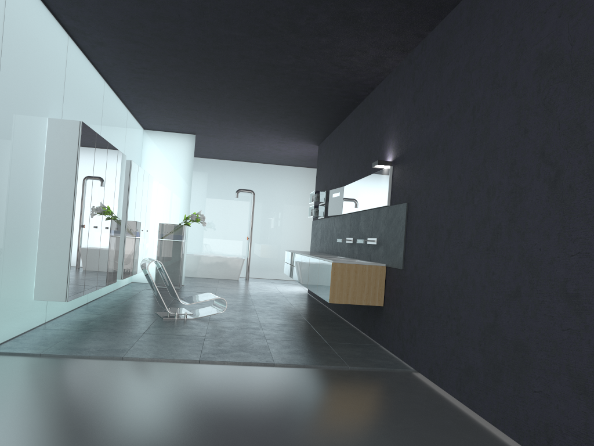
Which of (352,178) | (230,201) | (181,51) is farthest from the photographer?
(230,201)

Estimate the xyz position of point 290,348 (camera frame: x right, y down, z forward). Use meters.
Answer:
(-0.07, 1.38, 6.26)

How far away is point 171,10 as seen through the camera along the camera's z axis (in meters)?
5.80

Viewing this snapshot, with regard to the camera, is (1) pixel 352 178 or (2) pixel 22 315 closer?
(2) pixel 22 315

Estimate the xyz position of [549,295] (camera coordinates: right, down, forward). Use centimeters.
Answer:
(165, 40, 337)

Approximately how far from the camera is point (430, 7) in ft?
17.3

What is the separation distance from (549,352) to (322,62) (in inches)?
200

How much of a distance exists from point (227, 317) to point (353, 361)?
2.99 meters

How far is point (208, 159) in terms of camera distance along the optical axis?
16.7 meters

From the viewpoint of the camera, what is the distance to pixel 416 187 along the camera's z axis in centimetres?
596

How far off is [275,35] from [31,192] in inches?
135

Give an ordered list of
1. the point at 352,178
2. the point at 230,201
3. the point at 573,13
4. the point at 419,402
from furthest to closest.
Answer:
the point at 230,201 → the point at 352,178 → the point at 419,402 → the point at 573,13

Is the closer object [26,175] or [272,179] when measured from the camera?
[26,175]

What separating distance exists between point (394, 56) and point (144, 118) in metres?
6.74

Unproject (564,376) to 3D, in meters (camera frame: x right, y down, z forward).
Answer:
(1.64, 0.87, 3.16)

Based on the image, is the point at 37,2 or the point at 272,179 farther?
the point at 272,179

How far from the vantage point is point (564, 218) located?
327cm

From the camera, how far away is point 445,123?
5261 mm

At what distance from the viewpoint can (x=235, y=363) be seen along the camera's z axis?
5.36 meters

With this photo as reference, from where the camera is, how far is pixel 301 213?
1706 centimetres

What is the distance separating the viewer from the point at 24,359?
4917mm

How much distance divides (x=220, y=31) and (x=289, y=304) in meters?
5.91

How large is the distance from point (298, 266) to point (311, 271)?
1.55 m
